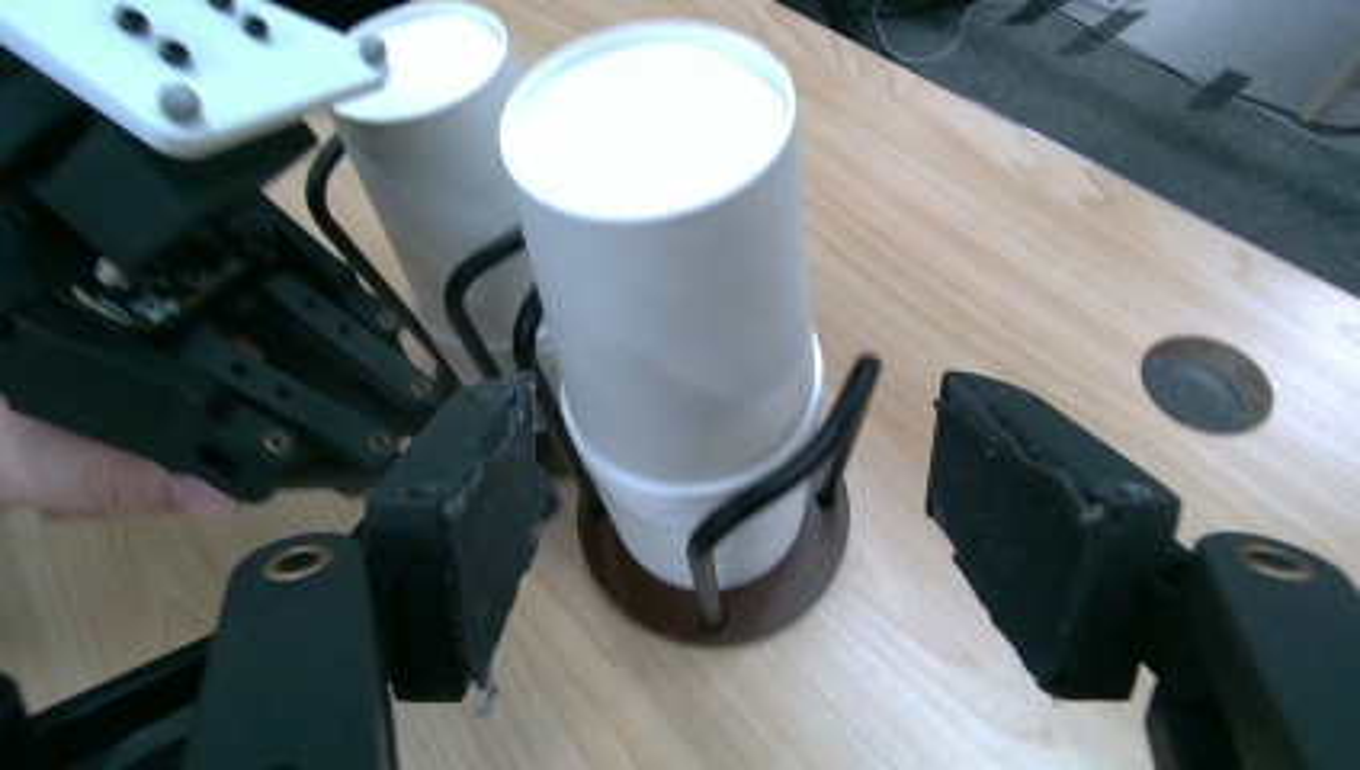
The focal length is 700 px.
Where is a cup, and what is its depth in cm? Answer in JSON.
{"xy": [649, 142], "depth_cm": 13.3}
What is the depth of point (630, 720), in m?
0.25
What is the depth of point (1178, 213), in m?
0.35
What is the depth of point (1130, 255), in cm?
33.6
